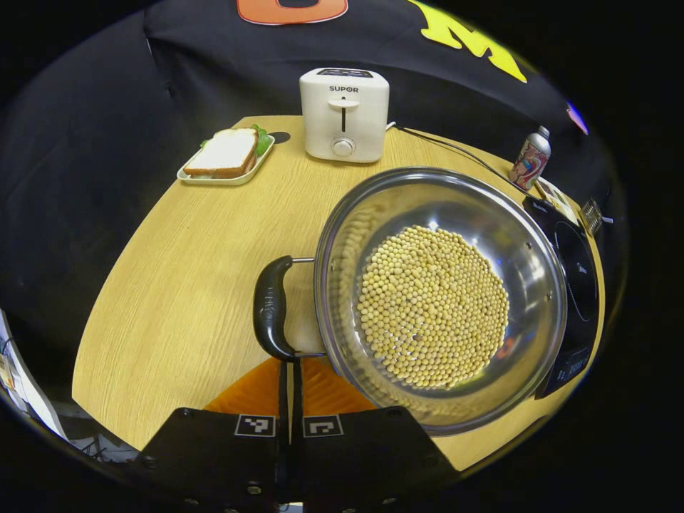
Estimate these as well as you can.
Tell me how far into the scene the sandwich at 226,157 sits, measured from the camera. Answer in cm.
23.3 centimeters
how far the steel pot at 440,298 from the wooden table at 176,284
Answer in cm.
24.9 centimeters
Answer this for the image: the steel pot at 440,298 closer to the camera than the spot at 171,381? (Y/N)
N
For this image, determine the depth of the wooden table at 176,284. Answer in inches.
6.7 inches
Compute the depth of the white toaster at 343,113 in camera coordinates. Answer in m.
0.218 meters
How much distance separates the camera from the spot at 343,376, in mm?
110 millimeters
